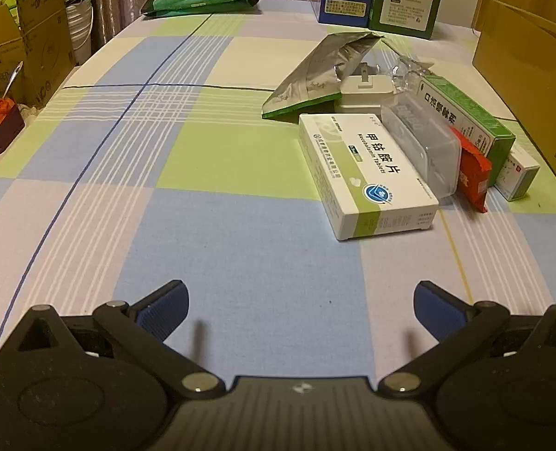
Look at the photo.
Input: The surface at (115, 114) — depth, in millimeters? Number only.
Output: 325
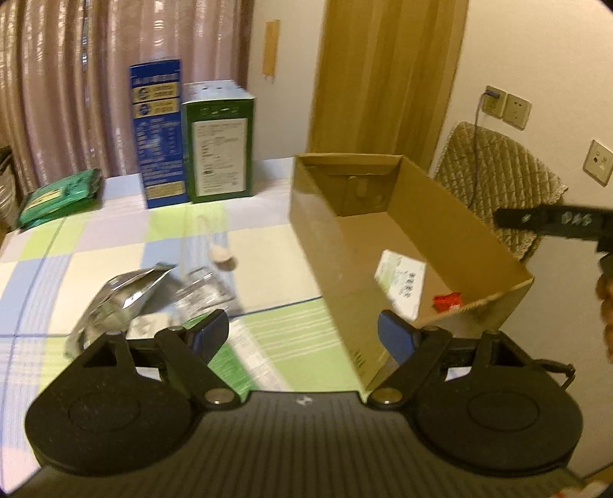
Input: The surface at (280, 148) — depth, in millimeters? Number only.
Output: 953
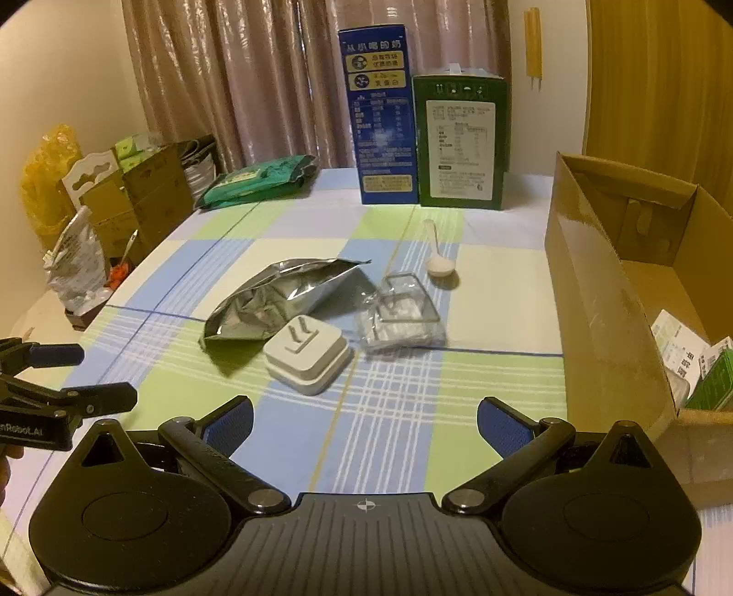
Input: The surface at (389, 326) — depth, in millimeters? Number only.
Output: 295
